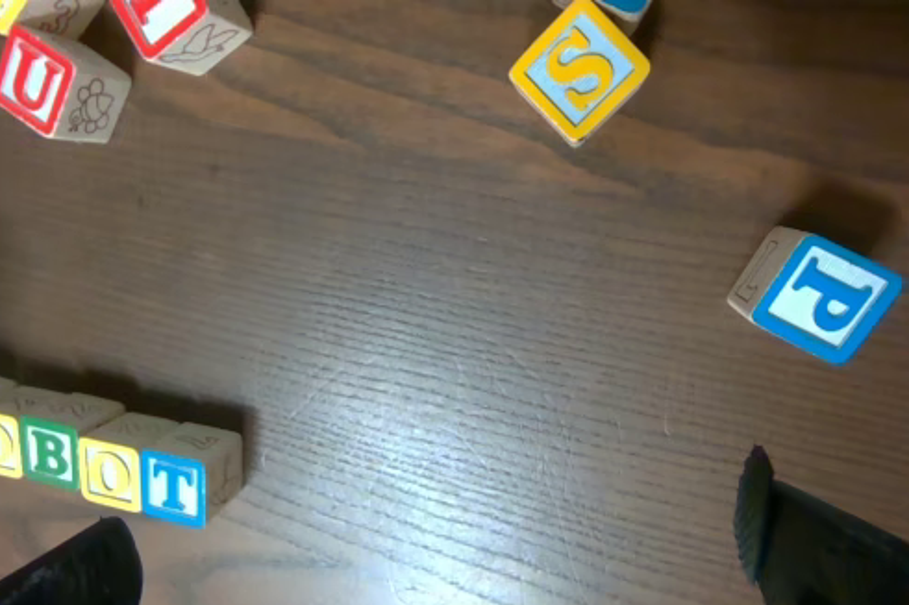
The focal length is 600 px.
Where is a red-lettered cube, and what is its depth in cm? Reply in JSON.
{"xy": [60, 89], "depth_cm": 21.1}
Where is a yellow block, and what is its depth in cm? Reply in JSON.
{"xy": [582, 71], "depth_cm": 17.0}
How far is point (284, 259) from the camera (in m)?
0.239
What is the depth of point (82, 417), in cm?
26.2
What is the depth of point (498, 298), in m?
0.223
